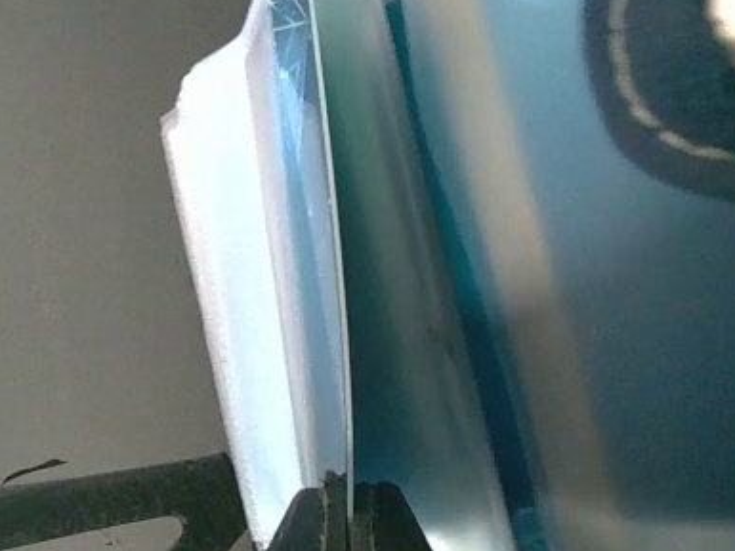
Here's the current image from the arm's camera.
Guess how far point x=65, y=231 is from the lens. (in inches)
I'd estimate 11.3 inches.
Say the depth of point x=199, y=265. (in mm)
It's roughly 160 millimeters from the lens.
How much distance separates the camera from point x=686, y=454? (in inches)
Roughly 3.1 inches.
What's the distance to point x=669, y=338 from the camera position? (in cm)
It's roughly 7.8 centimeters from the lens.
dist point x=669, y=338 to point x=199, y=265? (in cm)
roughly 10.6 centimeters
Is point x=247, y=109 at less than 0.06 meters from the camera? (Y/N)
N
